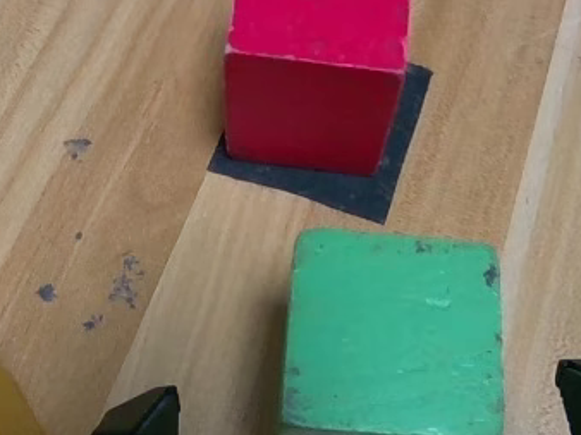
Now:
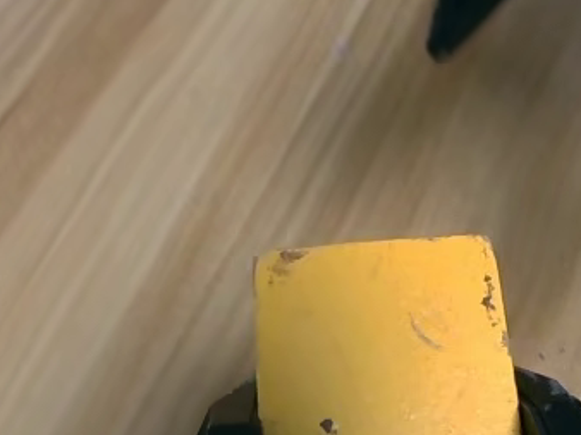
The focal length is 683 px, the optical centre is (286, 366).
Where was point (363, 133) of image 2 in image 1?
out of view
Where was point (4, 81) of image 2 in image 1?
out of view
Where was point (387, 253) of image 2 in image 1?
moved
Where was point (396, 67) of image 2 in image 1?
out of view
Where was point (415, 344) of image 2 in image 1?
moved
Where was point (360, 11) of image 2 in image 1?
out of view
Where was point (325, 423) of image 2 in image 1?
moved
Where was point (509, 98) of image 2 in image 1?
out of view
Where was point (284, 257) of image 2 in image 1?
moved
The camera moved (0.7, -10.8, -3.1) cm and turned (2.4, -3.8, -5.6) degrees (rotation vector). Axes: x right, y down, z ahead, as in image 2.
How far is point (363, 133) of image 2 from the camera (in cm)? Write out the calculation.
Match in image 1: out of view, so can't triangulate
Depth by eye: about 27.0 cm
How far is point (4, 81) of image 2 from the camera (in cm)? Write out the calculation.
Match in image 1: out of view, so can't triangulate
Depth by eye: about 27.5 cm
